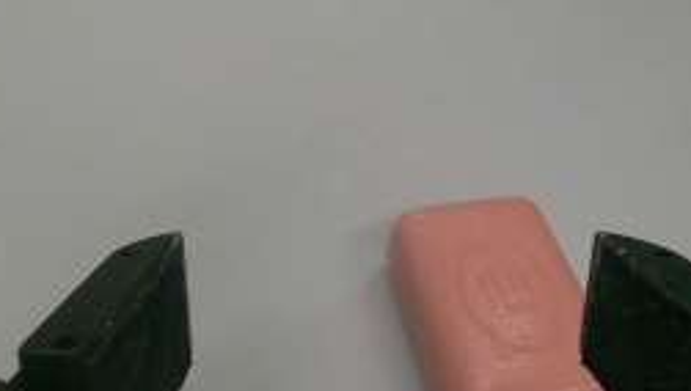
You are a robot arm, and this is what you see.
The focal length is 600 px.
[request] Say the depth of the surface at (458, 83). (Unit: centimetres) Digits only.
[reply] 28.9
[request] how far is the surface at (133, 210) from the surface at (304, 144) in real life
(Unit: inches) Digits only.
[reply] 2.9
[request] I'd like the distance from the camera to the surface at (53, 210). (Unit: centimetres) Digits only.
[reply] 21.8
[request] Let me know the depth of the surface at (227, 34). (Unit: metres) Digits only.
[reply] 0.299
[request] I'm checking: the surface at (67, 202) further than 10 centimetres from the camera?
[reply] Yes.
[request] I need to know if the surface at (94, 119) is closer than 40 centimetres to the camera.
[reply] Yes.
